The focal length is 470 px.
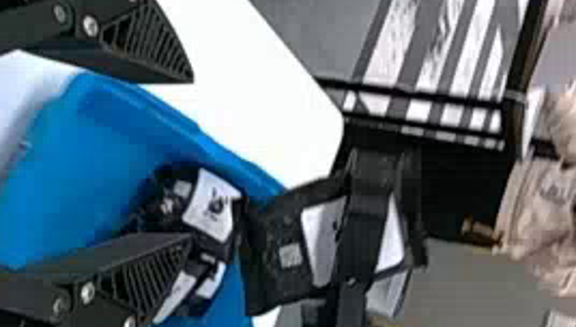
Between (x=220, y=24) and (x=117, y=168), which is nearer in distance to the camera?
(x=117, y=168)

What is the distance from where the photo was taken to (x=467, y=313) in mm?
2212

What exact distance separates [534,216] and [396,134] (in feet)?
2.004

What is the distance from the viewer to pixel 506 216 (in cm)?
150.3

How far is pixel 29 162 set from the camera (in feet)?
1.053

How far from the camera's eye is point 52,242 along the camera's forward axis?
1.364 feet

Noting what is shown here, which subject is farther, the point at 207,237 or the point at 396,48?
the point at 396,48

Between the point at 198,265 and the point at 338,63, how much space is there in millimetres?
1881

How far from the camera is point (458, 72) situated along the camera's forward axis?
394.7 centimetres

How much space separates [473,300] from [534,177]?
976 mm

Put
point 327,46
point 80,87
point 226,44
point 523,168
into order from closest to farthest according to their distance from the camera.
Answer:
1. point 80,87
2. point 226,44
3. point 523,168
4. point 327,46

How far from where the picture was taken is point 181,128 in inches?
16.38

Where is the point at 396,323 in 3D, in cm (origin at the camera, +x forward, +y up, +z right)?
(238.1, -83.7, 56.9)

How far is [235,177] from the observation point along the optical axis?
0.510 m

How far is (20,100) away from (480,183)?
1.505m

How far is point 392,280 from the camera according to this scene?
238.6 cm

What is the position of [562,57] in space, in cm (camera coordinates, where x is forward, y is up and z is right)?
(121.2, 29.9, 76.5)

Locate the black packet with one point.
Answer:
[263,263]
